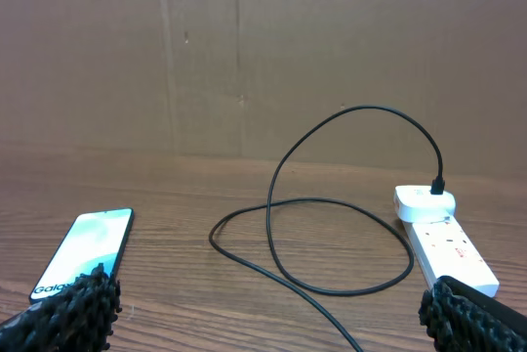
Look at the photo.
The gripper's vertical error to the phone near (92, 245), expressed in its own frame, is 16.5cm down.
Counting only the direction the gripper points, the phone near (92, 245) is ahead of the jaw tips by 23.7cm.
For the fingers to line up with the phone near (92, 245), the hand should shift 22.8cm left.
